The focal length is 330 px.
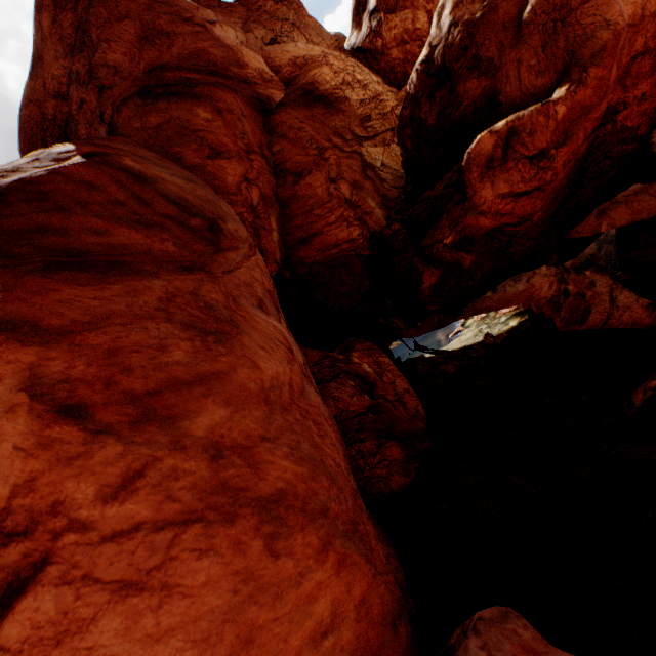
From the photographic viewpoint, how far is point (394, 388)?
15.3 metres

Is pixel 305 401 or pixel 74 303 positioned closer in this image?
pixel 74 303

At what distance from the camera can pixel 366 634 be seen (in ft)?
21.2

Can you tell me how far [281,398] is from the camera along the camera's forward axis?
8234mm

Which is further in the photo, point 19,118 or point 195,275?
point 19,118

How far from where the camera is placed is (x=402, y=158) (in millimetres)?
21531

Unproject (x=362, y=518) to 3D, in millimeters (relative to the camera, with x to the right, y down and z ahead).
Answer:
(846, 4687, 8086)

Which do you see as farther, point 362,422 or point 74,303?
point 362,422

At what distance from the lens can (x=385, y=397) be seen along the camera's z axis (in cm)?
1491

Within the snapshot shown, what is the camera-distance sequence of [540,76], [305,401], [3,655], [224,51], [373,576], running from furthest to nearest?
[224,51] > [540,76] > [305,401] > [373,576] > [3,655]

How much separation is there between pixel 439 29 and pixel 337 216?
8.60 m

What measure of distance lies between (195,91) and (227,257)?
34.7 ft

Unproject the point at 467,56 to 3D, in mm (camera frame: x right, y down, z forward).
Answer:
(5425, -10513, 12719)

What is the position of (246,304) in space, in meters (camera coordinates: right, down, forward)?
(-2.47, -0.70, 9.93)

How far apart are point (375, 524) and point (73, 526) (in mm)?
8746

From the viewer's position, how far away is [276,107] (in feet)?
60.0

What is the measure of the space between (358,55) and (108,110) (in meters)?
21.8

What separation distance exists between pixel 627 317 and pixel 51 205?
20.9 m

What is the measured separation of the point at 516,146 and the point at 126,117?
54.8ft

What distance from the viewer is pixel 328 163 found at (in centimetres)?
1800

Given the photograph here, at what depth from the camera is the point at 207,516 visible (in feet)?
19.3

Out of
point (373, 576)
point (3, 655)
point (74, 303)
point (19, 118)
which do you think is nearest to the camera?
point (3, 655)

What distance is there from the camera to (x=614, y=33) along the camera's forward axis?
9.42 metres
